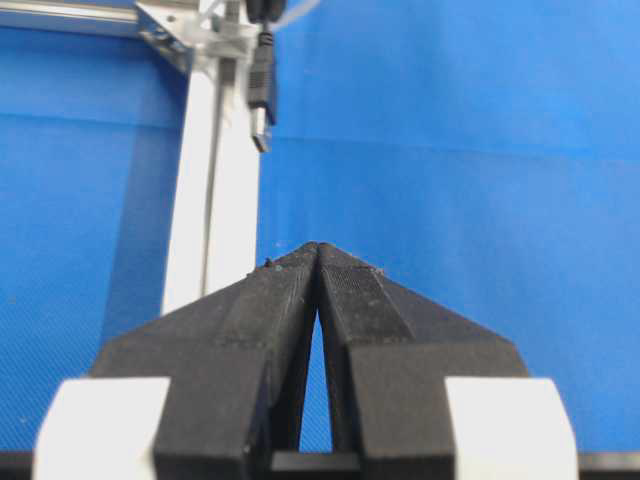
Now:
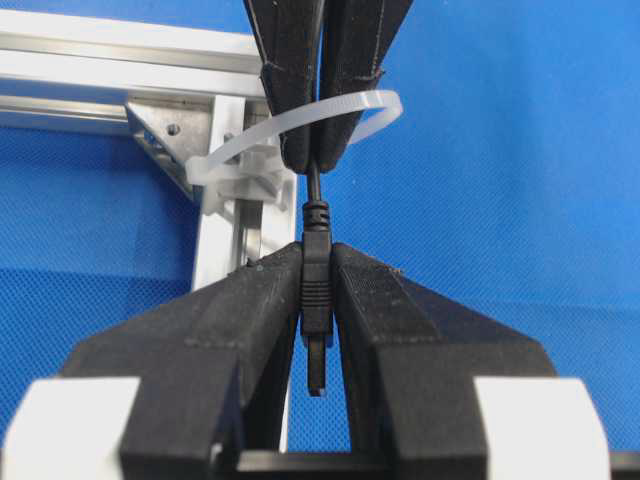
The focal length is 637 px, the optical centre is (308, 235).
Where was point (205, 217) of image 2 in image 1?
[193, 74]
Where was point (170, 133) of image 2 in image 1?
[169, 20]
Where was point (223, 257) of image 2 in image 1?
[208, 98]
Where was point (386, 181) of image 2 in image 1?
[333, 74]
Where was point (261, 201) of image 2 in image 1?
[235, 60]
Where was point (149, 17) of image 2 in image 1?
out of view
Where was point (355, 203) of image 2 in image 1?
[309, 87]
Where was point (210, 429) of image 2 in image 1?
on the gripper
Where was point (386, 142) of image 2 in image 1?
[334, 49]
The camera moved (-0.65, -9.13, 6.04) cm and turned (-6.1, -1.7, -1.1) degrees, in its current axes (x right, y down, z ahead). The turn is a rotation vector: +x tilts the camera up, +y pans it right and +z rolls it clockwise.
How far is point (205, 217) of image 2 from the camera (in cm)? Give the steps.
In image 1: (193, 74)
Lens distortion: small
Without the rotation = (193, 74) rotated by (6.1, 1.7, 1.1) degrees = (213, -2)
Shift in y = -2 - 217 = -219 px
Pixels from centre = -2 - 235 = -237 px
Depth = (focal length * move down - pixels from centre * move ahead) / shift = (637 * (-9.13) - (-237) * 6.04) / (-219) = (-5815.81 - (-1431.48)) / (-219) = -4384.33 / (-219) = 20.0 cm
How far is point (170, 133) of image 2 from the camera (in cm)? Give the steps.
In image 1: (169, 20)
Lens distortion: small
Without the rotation = (169, 20) rotated by (6.1, 1.7, 1.1) degrees = (188, -60)
Shift in y = -60 - 133 = -193 px
Pixels from centre = -60 - 235 = -295 px
Depth = (focal length * move down - pixels from centre * move ahead) / shift = (637 * (-9.13) - (-295) * 6.04) / (-193) = (-5815.81 - (-1781.8)) / (-193) = -4034.01 / (-193) = 20.9 cm
